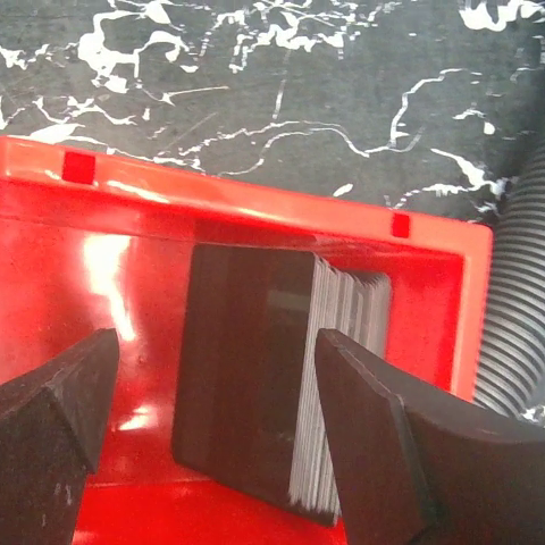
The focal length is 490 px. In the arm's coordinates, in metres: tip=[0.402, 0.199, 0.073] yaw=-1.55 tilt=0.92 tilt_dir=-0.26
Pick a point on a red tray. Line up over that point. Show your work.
Red tray: pixel (27, 237)
Going straight down, the gripper lands at: (170, 325)
Offset right in the image: about -0.053 m
Offset up in the image: about 0.034 m
Image right, in the arm's axes = (cos(yaw), sin(yaw)) = (cos(-1.55), sin(-1.55)) = (0.021, -1.000)
Image up, in the arm's axes = (-sin(yaw), cos(yaw)) = (1.000, 0.021)
Move = offset right * image right + offset up * image up = -0.053 * (0.021, -1.000) + 0.034 * (1.000, 0.021) = (0.033, 0.054) m
Goal = tip + move = (0.402, 0.199) + (0.033, 0.054) = (0.435, 0.253) m
Distance to move = sqrt(0.033^2 + 0.054^2) = 0.063 m
Lined up before moving (within 0.02 m)? 0.063 >= 0.02, so no
